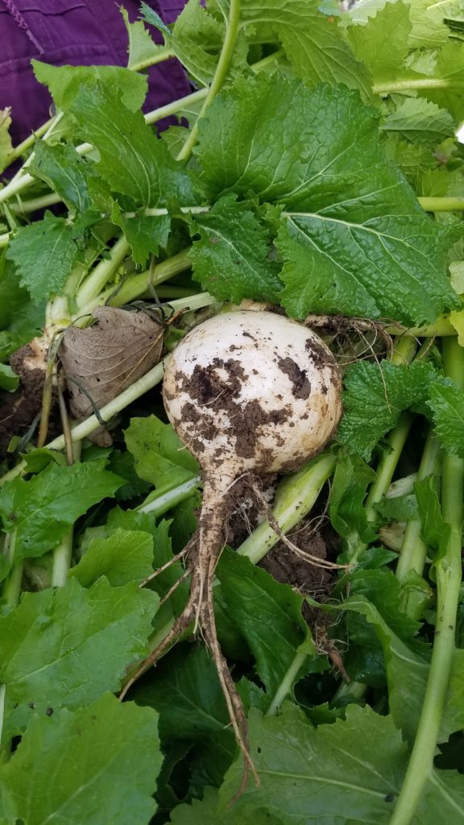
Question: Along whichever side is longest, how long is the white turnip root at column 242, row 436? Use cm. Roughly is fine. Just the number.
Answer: 18

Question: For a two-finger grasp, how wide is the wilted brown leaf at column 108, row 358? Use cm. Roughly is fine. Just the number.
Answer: 4

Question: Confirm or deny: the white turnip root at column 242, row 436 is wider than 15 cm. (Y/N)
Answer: N

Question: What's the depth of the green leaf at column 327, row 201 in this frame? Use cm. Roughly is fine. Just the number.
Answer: 37

